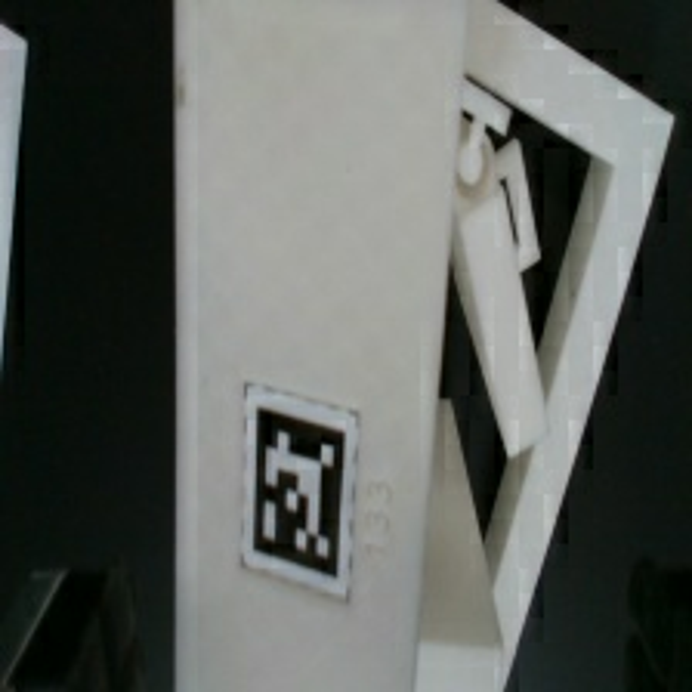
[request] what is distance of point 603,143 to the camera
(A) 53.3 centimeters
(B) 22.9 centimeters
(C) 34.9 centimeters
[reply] B
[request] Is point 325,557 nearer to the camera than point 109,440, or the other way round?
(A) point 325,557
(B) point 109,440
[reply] A
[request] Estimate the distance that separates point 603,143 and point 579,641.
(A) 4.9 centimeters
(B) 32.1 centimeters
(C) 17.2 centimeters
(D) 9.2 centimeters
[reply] C
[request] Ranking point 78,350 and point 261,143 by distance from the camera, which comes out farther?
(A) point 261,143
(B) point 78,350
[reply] B
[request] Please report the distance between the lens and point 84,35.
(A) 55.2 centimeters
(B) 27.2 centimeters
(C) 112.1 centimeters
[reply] B
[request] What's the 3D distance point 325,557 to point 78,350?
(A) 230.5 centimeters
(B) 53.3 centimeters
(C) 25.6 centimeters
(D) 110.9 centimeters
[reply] C
